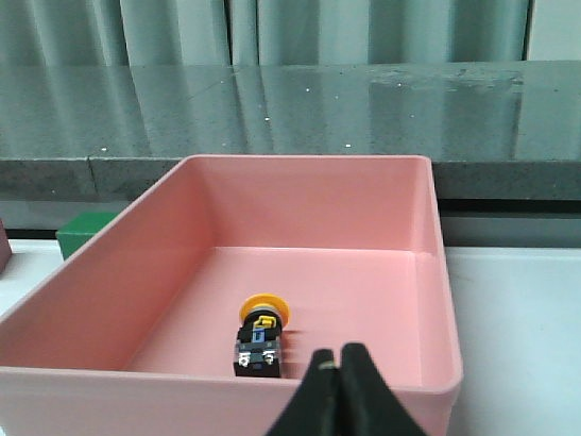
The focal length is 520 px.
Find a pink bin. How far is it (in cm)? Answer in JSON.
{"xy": [125, 408], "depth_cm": 24.6}
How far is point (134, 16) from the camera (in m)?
1.087
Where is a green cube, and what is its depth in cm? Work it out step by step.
Pixel: (74, 234)
Edges: (59, 247), (100, 211)
Size in the image = √((100 − 59)² + (247 − 211)²) = 55 px
True size ≈ 5.2 cm
Depth = focal length × true size / size in the image = 520 × 5.2 / 55 = 49.2 cm
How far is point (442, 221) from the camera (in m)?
0.542
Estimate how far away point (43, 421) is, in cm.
25.7
